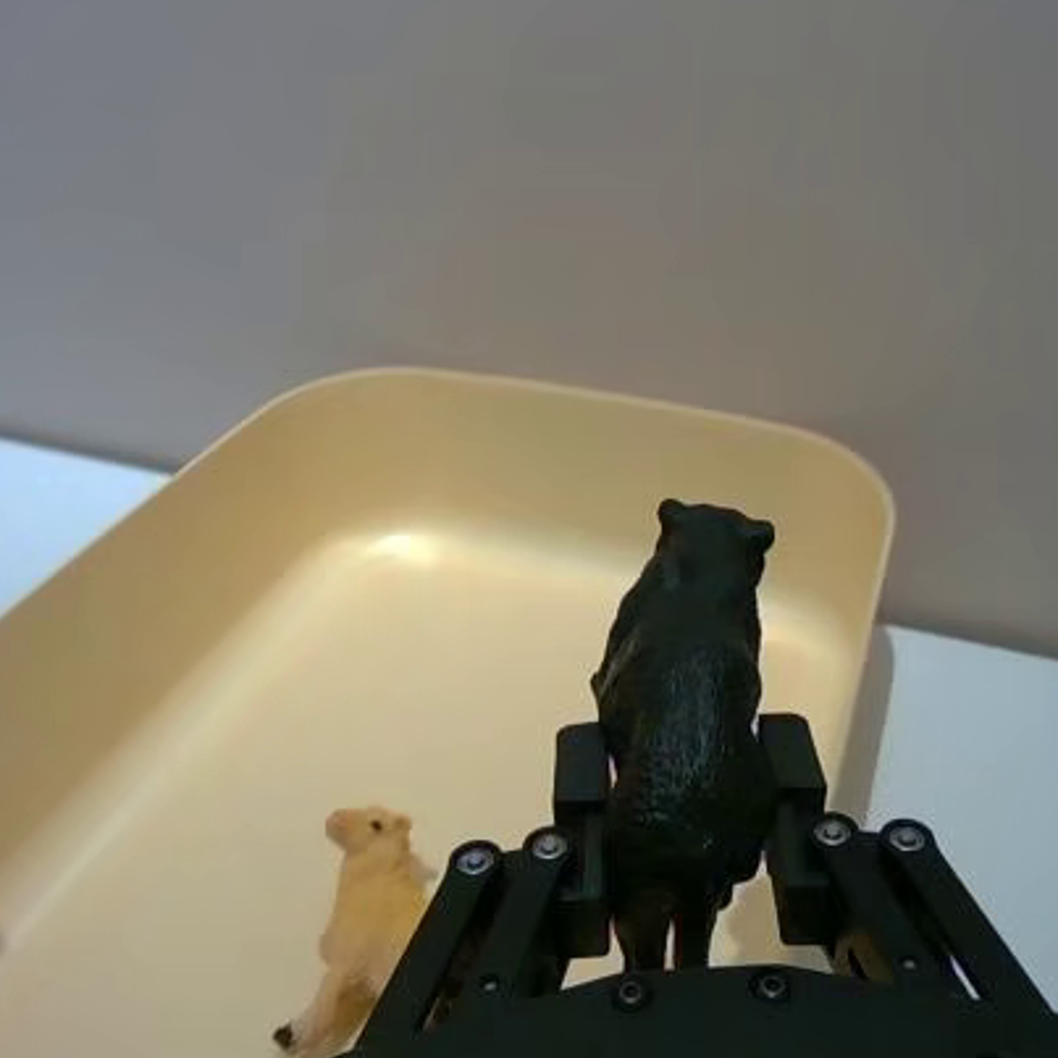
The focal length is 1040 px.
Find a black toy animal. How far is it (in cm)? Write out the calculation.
Pixel: (686, 655)
Edge pixels: (602, 735), (754, 735)
Size in pixels = 754 - 602 = 152 px
Real size ≈ 2.4 cm
Depth = focal length · real size / size in pixels = 1040 · 2.4 / 152 = 16.4 cm
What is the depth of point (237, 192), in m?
0.391
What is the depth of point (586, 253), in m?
0.358
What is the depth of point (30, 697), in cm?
32.2
